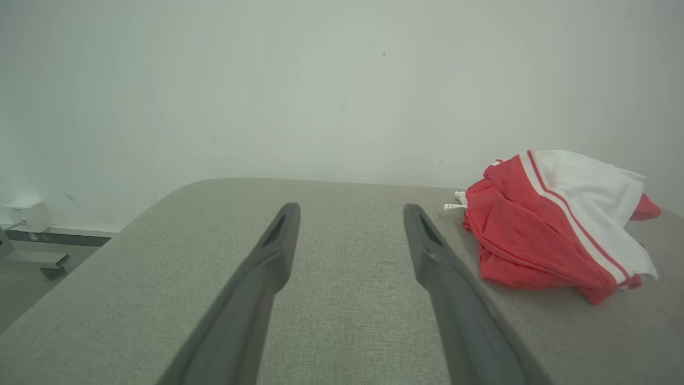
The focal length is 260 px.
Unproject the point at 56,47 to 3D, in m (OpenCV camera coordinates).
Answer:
(-0.655, -0.318, 0.563)

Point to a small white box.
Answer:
(29, 213)

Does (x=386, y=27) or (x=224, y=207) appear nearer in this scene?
(x=224, y=207)

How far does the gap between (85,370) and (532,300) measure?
0.403m

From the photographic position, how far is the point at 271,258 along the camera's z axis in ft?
0.261

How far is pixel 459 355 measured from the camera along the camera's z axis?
6.1 cm

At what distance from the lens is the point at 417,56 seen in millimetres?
577

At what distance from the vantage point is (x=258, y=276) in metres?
0.073

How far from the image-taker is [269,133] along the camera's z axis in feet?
2.125

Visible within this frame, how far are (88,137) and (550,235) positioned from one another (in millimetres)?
956

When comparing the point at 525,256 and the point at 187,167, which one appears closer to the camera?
the point at 525,256

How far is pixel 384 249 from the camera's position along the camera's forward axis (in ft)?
1.024

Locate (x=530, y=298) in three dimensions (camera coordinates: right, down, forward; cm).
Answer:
(19.4, 11.5, 25.9)

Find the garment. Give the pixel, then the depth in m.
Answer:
(555,222), 0.241 m

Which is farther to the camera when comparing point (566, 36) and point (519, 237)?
point (566, 36)

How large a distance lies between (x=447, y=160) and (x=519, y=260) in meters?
0.461

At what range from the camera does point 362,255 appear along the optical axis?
30.4 cm

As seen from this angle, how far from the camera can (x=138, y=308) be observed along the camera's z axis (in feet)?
0.792

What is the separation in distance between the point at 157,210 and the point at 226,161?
0.936ft
